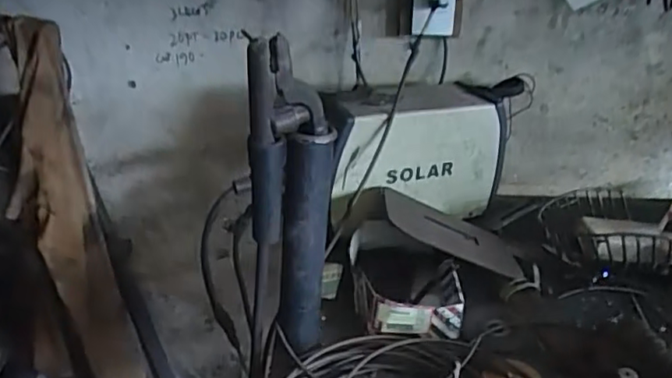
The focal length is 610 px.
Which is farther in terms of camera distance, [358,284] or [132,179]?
[132,179]

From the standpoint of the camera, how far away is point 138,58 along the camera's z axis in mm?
1130

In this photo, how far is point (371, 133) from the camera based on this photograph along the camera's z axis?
92.2 cm

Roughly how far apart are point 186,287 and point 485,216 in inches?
24.92

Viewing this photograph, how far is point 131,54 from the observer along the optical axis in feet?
3.707

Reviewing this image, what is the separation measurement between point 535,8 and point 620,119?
302 millimetres

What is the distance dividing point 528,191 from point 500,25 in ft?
1.118

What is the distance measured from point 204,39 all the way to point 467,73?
0.486 meters

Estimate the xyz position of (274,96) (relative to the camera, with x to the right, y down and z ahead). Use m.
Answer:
(-0.055, -0.087, 0.596)

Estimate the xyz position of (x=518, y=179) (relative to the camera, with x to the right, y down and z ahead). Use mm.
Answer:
(380, -20, 1226)

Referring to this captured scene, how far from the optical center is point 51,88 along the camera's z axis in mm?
987

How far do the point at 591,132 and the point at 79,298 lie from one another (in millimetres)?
1006

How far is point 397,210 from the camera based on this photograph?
0.927 meters

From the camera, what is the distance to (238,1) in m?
1.080

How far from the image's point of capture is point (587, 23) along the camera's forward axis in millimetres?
1150

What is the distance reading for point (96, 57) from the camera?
3.725ft

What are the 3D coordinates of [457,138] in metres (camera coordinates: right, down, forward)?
(0.199, -0.082, 0.975)

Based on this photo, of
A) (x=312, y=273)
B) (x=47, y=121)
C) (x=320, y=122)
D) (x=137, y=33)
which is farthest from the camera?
(x=137, y=33)

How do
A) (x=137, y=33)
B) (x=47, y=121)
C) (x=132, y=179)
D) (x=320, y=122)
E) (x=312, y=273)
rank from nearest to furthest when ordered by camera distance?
1. (x=320, y=122)
2. (x=312, y=273)
3. (x=47, y=121)
4. (x=137, y=33)
5. (x=132, y=179)

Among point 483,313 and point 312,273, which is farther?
point 483,313

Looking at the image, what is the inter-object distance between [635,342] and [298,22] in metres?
0.747

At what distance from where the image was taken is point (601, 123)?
47.57 inches

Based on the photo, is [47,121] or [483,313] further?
[47,121]
